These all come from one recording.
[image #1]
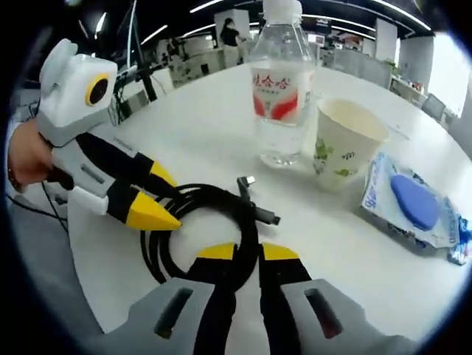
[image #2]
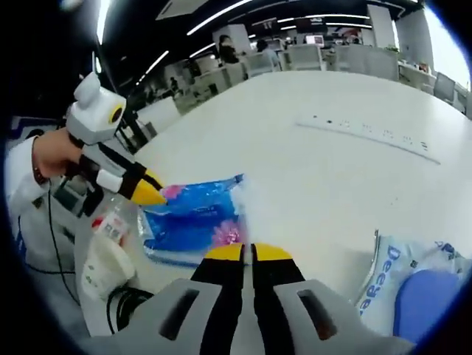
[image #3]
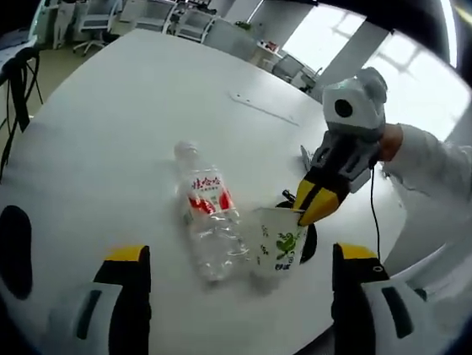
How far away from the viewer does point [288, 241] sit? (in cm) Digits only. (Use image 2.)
12.5
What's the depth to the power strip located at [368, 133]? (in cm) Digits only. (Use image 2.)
18.8
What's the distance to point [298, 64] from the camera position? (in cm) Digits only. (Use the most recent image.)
254.3
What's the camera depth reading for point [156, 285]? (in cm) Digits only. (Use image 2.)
11.6
